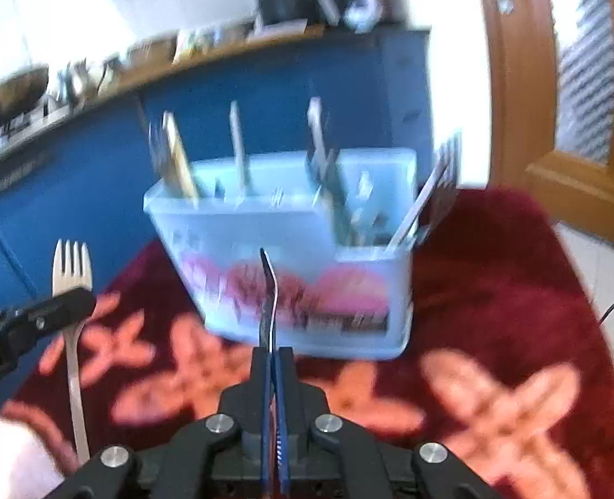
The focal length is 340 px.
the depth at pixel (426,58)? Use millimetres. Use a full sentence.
Seen from the camera, pixel (426,58) lies at a depth of 1288 mm.
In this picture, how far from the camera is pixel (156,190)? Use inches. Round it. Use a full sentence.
The distance from the camera to pixel (156,190) is 10 in.
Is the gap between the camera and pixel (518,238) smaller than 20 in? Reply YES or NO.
YES
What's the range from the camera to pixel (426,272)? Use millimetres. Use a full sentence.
The range from the camera to pixel (426,272) is 329 mm.
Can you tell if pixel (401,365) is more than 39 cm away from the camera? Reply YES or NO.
NO
